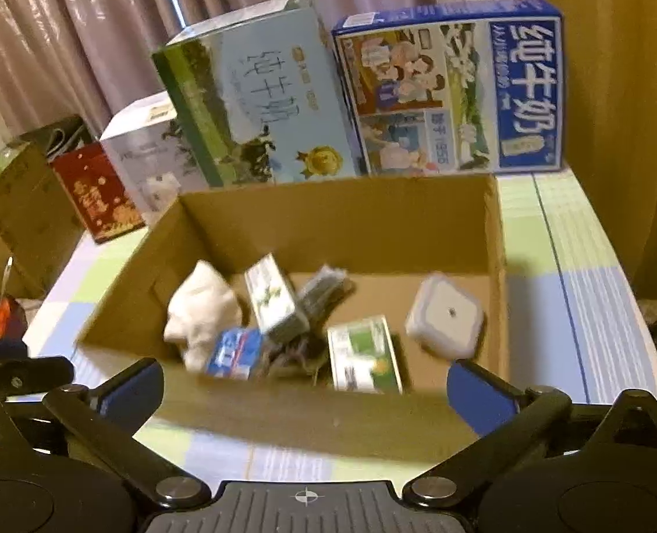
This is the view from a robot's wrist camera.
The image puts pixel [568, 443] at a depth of 3.2 inches.
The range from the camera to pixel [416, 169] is 22.6 inches.
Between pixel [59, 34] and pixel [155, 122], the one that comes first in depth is pixel [155, 122].
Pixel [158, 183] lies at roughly 22.8 inches from the camera.
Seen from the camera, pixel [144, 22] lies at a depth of 47.7 inches.
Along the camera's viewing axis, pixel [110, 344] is 14.0 inches out.
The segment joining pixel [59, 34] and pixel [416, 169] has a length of 56.5 inches.
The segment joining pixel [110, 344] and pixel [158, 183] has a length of 11.7 inches.
